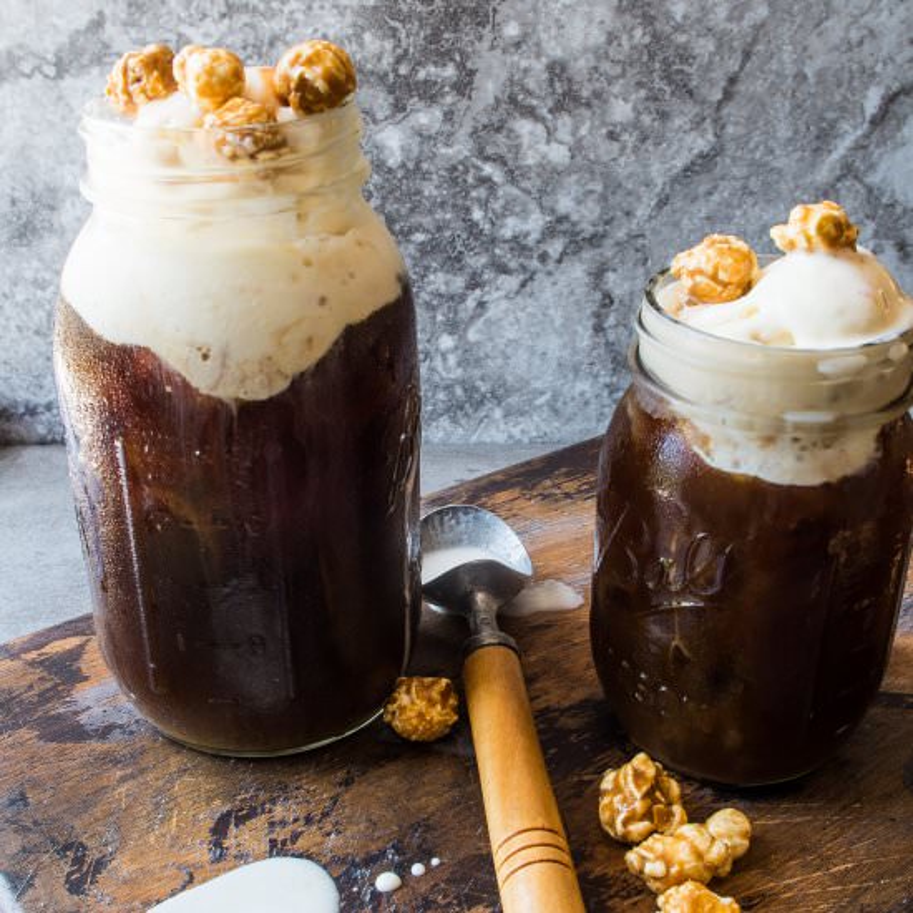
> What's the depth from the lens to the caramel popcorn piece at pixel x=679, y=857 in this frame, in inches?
Around 18.5 in
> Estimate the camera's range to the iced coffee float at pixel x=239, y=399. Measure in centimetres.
Around 46.1 cm
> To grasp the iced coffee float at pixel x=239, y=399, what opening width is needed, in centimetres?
Around 8.9 cm
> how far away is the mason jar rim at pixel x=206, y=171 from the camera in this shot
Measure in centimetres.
Around 44.5 cm
